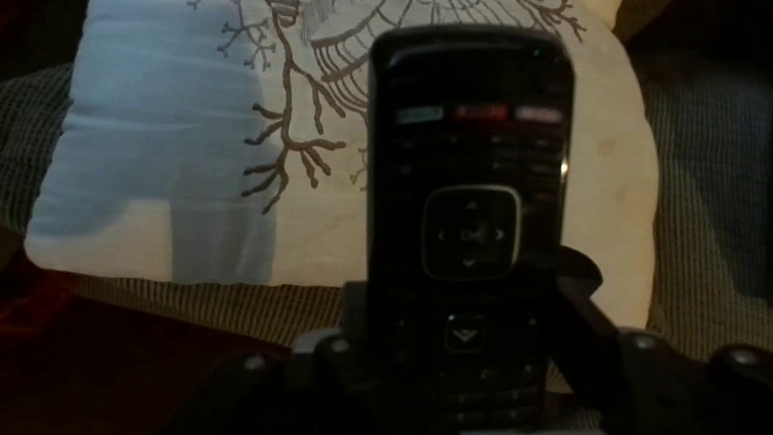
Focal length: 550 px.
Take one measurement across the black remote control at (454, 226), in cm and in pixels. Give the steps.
Actual size ≈ 5.4 cm
Endpoints: (368, 226), (560, 228)
Size in the image = sqrt((560 - 368)^2 + (228 - 226)^2) = 192 px
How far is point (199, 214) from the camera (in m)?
0.315
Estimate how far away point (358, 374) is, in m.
0.110
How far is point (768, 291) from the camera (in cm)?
50.2
